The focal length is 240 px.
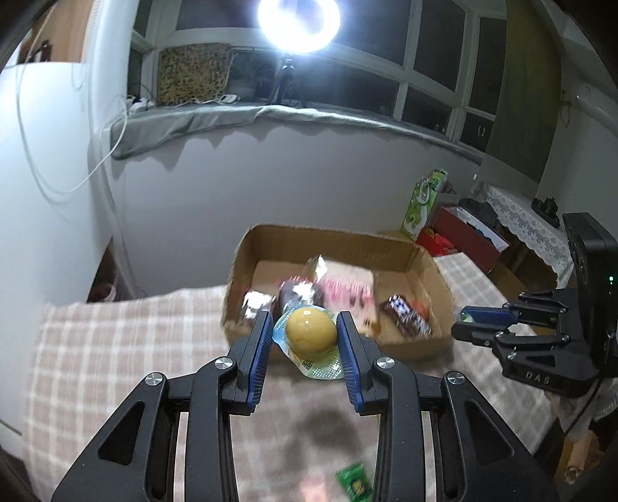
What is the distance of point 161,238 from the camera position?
0.628m

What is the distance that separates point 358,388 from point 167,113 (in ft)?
2.144

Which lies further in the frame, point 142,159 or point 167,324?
point 142,159

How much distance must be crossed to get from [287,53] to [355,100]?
54.3 centimetres

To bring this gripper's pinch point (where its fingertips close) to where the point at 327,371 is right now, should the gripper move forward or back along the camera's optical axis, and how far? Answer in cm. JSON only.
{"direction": "back", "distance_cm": 1.8}

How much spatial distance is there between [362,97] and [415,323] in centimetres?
152.6

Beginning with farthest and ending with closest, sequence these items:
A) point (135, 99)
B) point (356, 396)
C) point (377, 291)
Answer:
point (135, 99) > point (377, 291) > point (356, 396)

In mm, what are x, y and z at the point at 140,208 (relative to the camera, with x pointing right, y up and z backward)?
(-465, 136, -547)

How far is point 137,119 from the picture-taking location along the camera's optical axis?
16.15 inches

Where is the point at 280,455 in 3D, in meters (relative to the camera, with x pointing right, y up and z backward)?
(-0.021, -0.175, -0.155)

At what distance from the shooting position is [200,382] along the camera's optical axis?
6.3 centimetres

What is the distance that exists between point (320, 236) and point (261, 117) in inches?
16.20

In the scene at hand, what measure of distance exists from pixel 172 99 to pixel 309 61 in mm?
782

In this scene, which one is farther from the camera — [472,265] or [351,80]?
[351,80]

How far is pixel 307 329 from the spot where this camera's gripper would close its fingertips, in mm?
21

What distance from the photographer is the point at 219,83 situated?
893mm

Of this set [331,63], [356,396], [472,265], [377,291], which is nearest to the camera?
[356,396]

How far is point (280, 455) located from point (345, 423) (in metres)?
0.070

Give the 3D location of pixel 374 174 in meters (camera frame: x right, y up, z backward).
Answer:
(0.240, 0.284, -0.765)

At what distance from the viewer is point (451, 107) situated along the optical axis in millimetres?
1493

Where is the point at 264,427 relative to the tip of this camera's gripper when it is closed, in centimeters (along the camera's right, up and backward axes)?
(-3.6, -12.2, -4.5)

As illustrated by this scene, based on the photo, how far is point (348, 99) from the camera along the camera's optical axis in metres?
1.248

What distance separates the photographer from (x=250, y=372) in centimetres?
7.4

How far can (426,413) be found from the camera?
0.174 metres

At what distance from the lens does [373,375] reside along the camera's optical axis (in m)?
0.074

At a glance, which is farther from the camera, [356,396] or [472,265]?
[472,265]

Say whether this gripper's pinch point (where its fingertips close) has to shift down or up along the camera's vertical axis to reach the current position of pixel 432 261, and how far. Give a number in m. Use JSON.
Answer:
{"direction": "up", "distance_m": 0.028}
